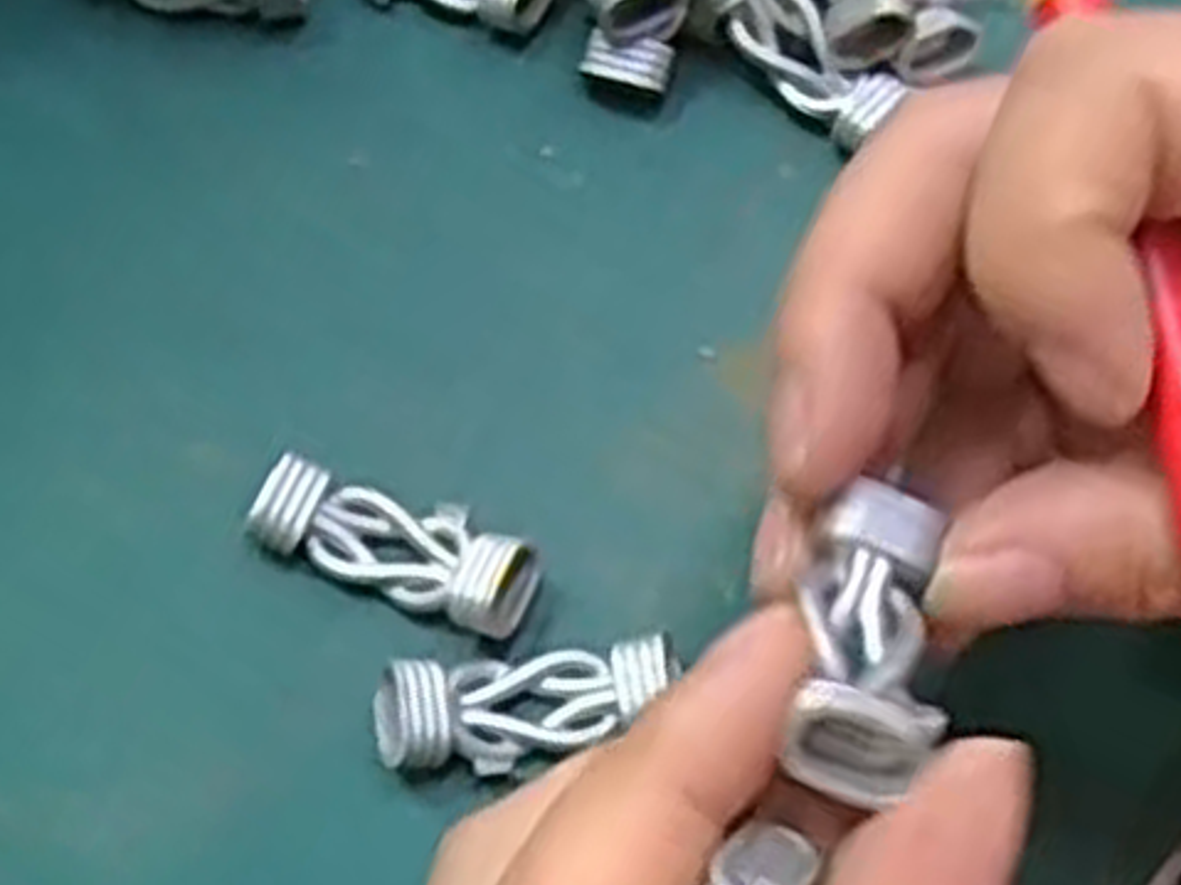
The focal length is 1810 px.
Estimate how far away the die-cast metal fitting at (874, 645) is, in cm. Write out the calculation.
Opposite edges: (894, 486), (857, 810)
Physical span ≈ 3.6 cm
Span in pixels = √((894 − 857)² + (810 − 486)²) = 326 px
Depth = focal length × physical span ÷ span in pixels = 1810 × 3.6 ÷ 326 = 20.0 cm
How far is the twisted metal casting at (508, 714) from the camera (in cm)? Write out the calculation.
Opposite edges: (372, 706), (680, 674)
Physical span ≈ 4.6 cm
Span in pixels = √((680 − 372)² + (706 − 674)²) = 310 px
Depth = focal length × physical span ÷ span in pixels = 1810 × 4.6 ÷ 310 = 26.9 cm
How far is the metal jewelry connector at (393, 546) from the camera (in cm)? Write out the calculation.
Opposite edges: (252, 499), (537, 595)
Physical span ≈ 4.6 cm
Span in pixels = √((537 − 252)² + (595 − 499)²) = 301 px
Depth = focal length × physical span ÷ span in pixels = 1810 × 4.6 ÷ 301 = 27.7 cm
